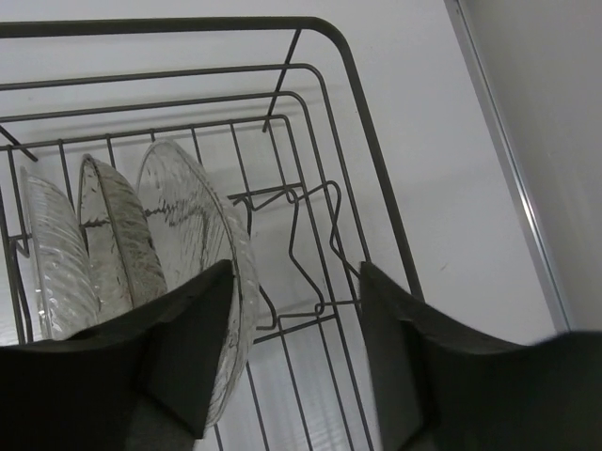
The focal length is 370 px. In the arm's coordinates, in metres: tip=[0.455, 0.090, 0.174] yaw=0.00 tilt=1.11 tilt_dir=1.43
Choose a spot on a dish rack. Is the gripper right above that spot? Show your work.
Dish rack: at (316, 230)
Where the gripper would land: (252, 286)
Error right in the picture ≈ 0.052 m
Error up in the picture ≈ 0.048 m
Picture right, in the arm's axes = (cos(yaw), sin(yaw)) = (cos(0.00), sin(0.00)) = (1.000, 0.000)
Picture up, in the arm's axes = (-sin(yaw), cos(yaw)) = (0.000, 1.000)
Move = error right · picture right + error up · picture up = 0.052 · (1.000, 0.000) + 0.048 · (0.000, 1.000) = (0.052, 0.048) m
Target = tip + move = (0.455, 0.090) + (0.052, 0.048) = (0.507, 0.138) m
Distance to move = √(0.052² + 0.048²) = 0.071 m
Lined up (within 0.02 m)? 0.071 ≥ 0.02, so no
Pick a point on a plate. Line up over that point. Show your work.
Plate: at (68, 301)
Where the gripper would land: (252, 286)
Error right in the picture ≈ -0.088 m
Error up in the picture ≈ -0.013 m
Picture right, in the arm's axes = (cos(yaw), sin(yaw)) = (cos(0.00), sin(0.00)) = (1.000, 0.000)
Picture up, in the arm's axes = (-sin(yaw), cos(yaw)) = (0.000, 1.000)
Move = error right · picture right + error up · picture up = -0.088 · (1.000, 0.000) + (-0.013) · (0.000, 1.000) = (-0.088, -0.013) m
Target = tip + move = (0.455, 0.090) + (-0.088, -0.013) = (0.367, 0.077) m
Distance to move = √((-0.088)² + (-0.013)²) = 0.089 m
Lined up before the move (within 0.02 m)? 0.089 ≥ 0.02, so no
